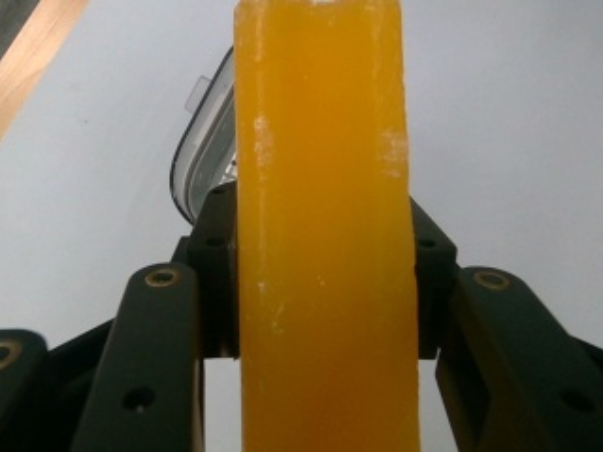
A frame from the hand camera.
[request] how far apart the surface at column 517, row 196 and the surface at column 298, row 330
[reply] 22.2 cm.
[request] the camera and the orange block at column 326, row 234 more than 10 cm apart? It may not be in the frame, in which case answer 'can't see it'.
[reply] No.
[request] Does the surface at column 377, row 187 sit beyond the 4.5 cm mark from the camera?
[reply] Yes.
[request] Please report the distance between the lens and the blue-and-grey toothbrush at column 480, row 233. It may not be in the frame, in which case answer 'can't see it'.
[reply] can't see it
